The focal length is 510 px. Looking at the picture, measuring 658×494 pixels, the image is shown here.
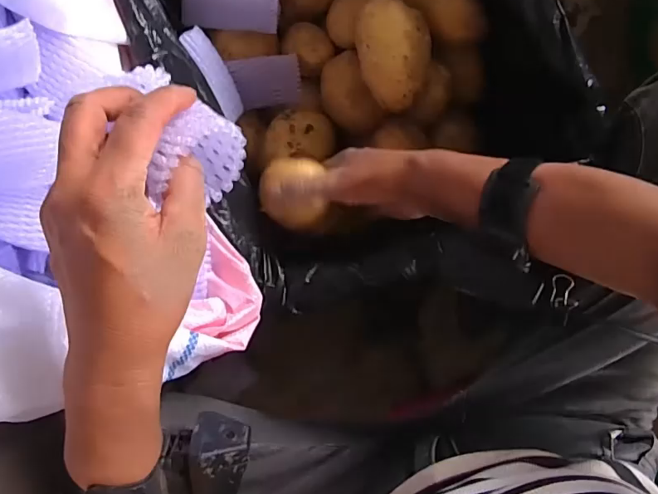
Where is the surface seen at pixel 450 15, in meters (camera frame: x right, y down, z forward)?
(0.124, -0.215, 0.442)

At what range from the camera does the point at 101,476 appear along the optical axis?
203 millimetres

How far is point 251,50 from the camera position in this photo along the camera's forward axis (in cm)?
49.5

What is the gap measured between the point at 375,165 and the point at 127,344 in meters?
0.236

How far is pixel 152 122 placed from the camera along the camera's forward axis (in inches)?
7.53

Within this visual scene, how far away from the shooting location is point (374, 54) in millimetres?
432

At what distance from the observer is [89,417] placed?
0.654 feet

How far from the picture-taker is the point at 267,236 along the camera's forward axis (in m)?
0.440

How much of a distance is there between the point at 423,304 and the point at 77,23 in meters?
0.529

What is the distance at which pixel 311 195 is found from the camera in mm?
392

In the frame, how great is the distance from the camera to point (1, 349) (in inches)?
9.21

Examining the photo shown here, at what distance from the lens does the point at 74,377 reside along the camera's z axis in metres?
0.202

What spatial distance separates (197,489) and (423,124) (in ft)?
1.307

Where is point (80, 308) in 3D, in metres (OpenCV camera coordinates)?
(-0.102, 0.026, 0.192)

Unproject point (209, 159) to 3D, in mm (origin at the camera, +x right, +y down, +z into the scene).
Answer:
(-60, -44, 248)
